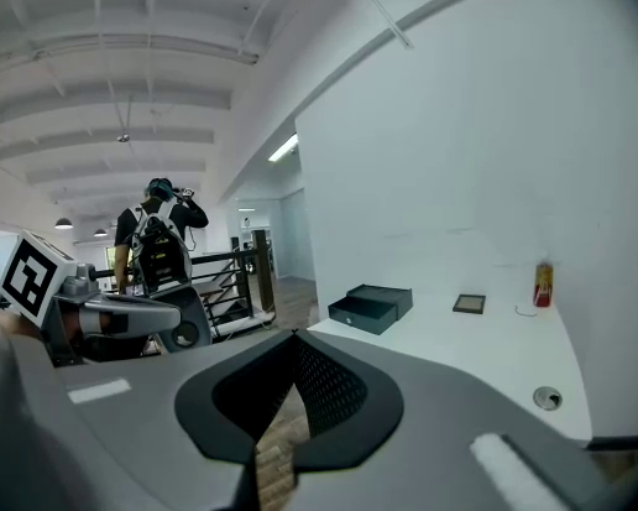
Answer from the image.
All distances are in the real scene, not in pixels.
Please determine how far apart pixel (375, 146) and pixel (228, 90) are. Roughly is fine. Around 3.0 metres.
Could you estimate how far pixel (375, 146) is from the camera? Roughly is fine. Around 0.9 metres.
At what distance from the camera does pixel (210, 105) appear? Roughly is fine. It's 2.2 metres away.
Can you tell if pixel (247, 328) is closer to the camera than pixel (286, 285)? yes
